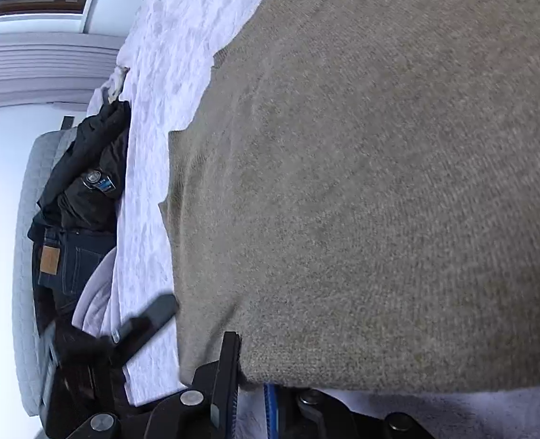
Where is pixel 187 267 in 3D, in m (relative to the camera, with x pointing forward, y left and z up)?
(0.271, 0.079, -0.045)

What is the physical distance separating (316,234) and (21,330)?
1.469 m

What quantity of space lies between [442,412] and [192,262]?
9.12 inches

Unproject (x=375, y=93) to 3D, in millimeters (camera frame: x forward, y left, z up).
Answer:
(109, -44, 54)

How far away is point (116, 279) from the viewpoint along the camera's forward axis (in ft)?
2.484

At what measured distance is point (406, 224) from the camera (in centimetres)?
9.4

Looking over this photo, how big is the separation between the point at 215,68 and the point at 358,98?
18.4 cm

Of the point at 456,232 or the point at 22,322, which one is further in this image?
the point at 22,322

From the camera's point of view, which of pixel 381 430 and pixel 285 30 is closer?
pixel 381 430

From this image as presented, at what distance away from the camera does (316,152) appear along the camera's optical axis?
13.7 cm

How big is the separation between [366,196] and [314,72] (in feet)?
0.248

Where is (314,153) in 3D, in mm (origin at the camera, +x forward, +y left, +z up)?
(138, -22, 32)

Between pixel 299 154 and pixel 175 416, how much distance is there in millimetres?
127

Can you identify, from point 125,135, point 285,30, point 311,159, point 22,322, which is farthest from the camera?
point 22,322

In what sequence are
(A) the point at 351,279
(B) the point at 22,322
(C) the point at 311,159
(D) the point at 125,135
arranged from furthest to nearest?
(B) the point at 22,322 → (D) the point at 125,135 → (C) the point at 311,159 → (A) the point at 351,279

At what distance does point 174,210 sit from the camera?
1.030ft

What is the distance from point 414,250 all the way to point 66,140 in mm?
1932

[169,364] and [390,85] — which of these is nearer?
[390,85]

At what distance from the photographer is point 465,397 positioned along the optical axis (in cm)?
7.0

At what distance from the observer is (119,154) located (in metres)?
0.670

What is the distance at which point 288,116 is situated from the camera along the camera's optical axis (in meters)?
0.155

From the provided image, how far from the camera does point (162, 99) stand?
429 millimetres

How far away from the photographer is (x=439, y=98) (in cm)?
8.5
